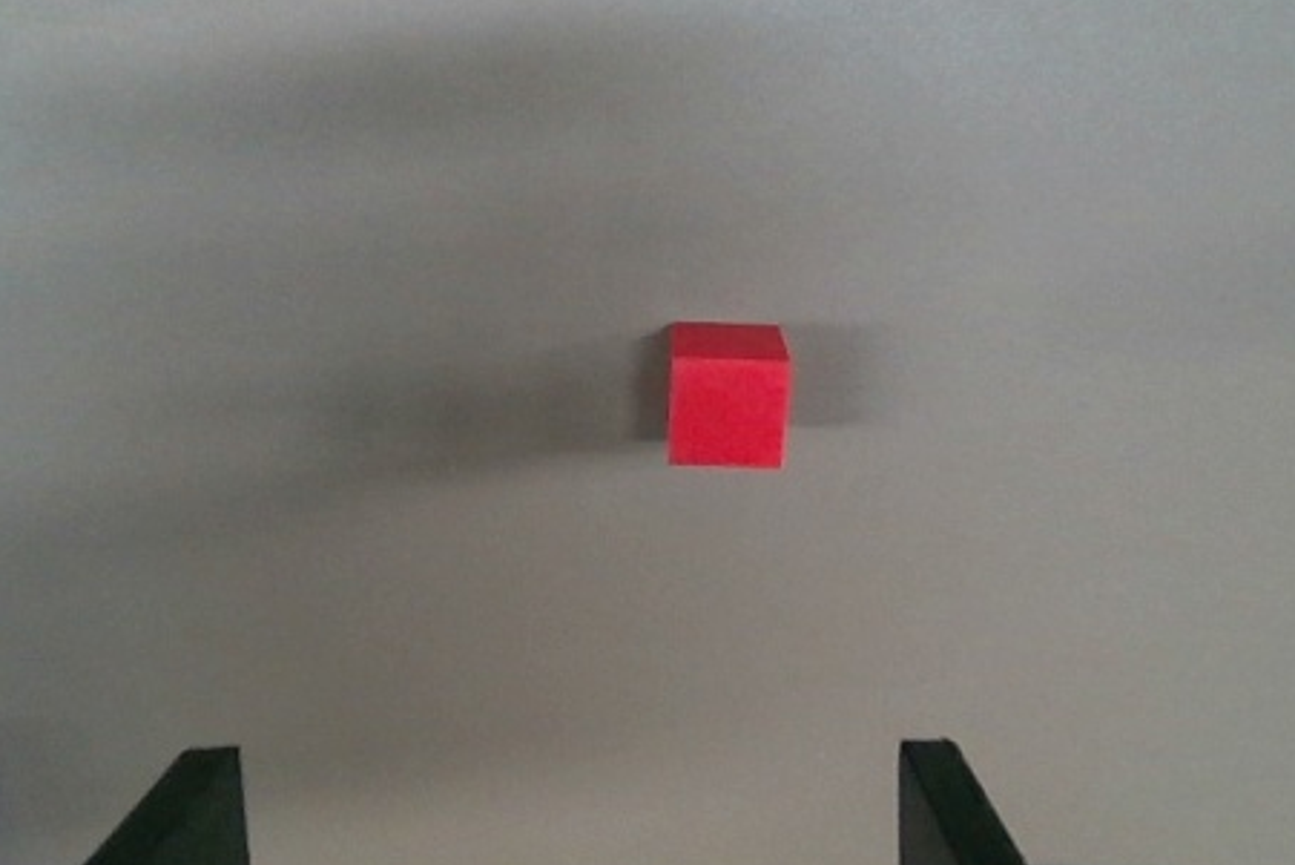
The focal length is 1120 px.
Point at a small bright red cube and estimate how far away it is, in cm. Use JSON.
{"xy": [733, 372], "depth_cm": 32.9}
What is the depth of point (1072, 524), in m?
0.380
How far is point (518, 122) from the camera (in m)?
0.339
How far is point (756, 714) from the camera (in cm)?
40.6
